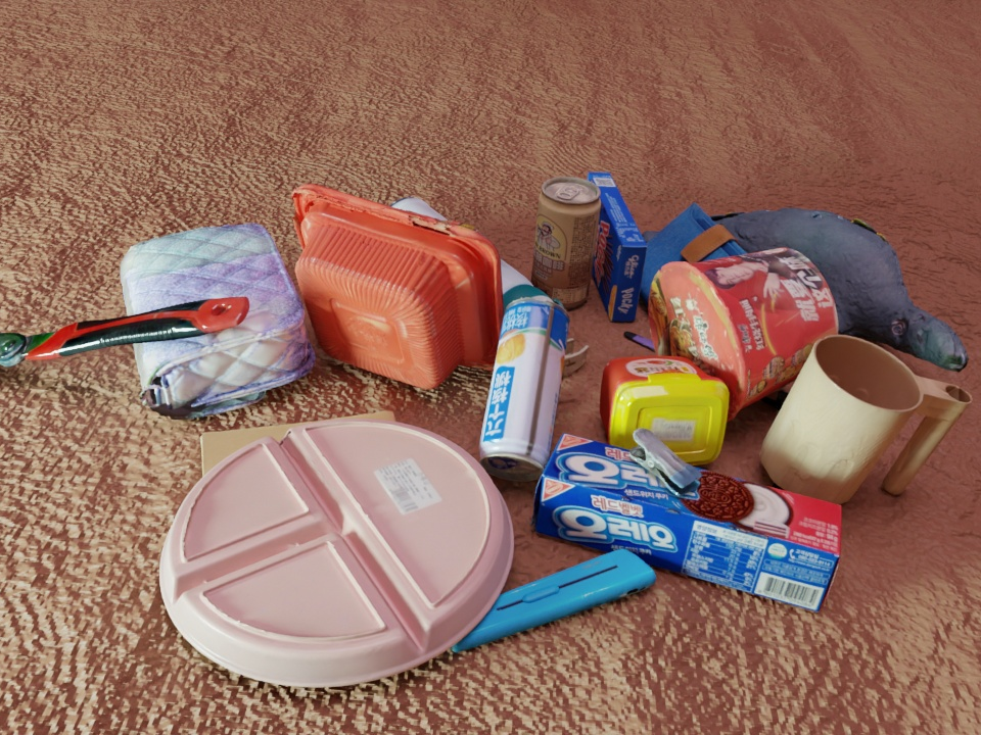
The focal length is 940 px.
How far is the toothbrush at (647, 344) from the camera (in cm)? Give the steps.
Opposite edges: (624, 337), (789, 389)
Real size parallel to the image plane ≈ 15.5 cm
Size in pixels = √((789 - 624)² + (389 - 337)²) = 173 px
Depth = focal length · real size / size in pixels = 940 · 15.5 / 173 = 84.2 cm
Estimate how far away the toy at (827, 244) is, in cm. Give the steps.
Opposite edges: (642, 275), (966, 349)
Real size parallel to the image plane ≈ 32.6 cm
Size in pixels = √((966 - 642)² + (349 - 275)²) = 332 px
Depth = focal length · real size / size in pixels = 940 · 32.6 / 332 = 92.3 cm
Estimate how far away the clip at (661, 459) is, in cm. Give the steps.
Opposite edges: (632, 435), (699, 487)
Real size parallel to the image plane ≈ 5.8 cm
Size in pixels = √((699 - 632)² + (487 - 435)²) = 85 px
Depth = focal length · real size / size in pixels = 940 · 5.8 / 85 = 64.1 cm
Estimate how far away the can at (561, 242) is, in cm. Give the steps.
Opposite edges: (584, 178), (567, 308)
Real size parallel to the image plane ≈ 12.5 cm
Size in pixels = √((584 - 567)² + (308 - 178)²) = 131 px
Depth = focal length · real size / size in pixels = 940 · 12.5 / 131 = 89.7 cm
